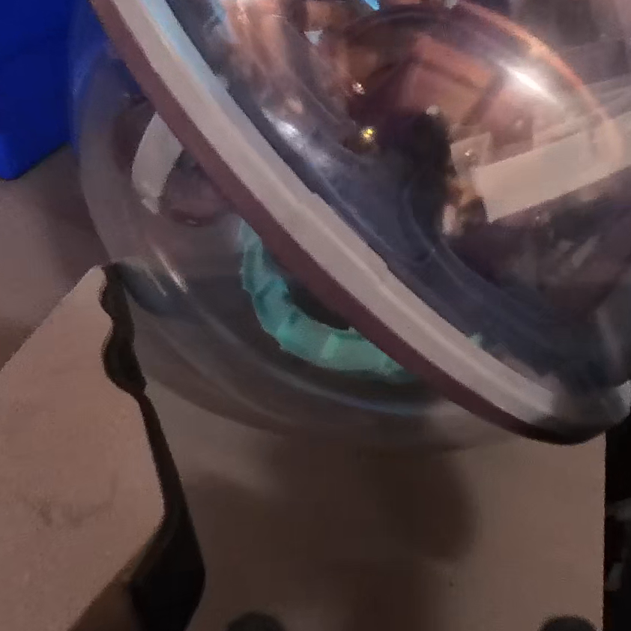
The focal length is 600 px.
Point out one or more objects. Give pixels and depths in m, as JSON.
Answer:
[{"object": "maze ball", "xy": [421, 85], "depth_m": 0.092}]

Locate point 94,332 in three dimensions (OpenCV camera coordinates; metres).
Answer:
(-0.035, 0.003, 0.109)

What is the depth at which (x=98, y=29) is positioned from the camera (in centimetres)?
10.4

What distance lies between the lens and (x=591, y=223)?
3.58 inches

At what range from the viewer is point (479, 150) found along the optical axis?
0.090 meters

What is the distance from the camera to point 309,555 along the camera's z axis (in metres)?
0.168

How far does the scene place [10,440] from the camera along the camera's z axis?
90 mm

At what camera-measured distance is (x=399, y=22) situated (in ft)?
0.308

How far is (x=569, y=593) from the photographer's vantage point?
0.172 meters

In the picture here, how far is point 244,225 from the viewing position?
0.311 feet
